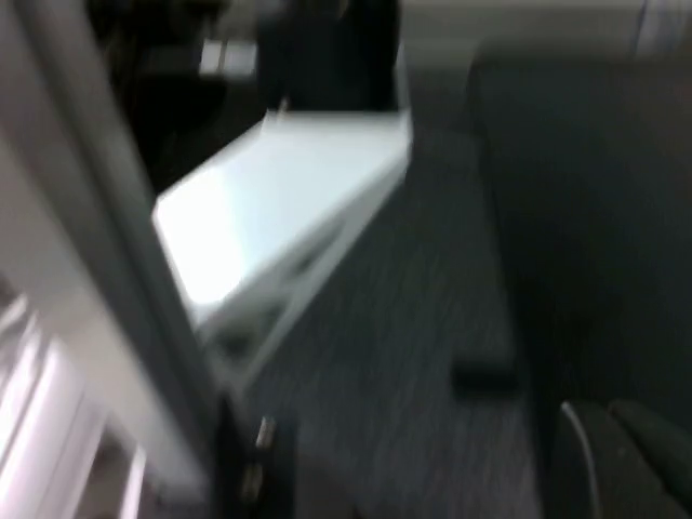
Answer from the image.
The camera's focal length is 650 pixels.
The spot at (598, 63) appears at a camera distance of 529 mm.
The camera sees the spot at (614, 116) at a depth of 493 mm.
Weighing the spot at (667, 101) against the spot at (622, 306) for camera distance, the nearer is the spot at (622, 306).
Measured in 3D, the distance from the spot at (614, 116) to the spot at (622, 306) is 165 mm.
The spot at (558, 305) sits 409 mm from the camera.
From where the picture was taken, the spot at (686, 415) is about 369 mm away.
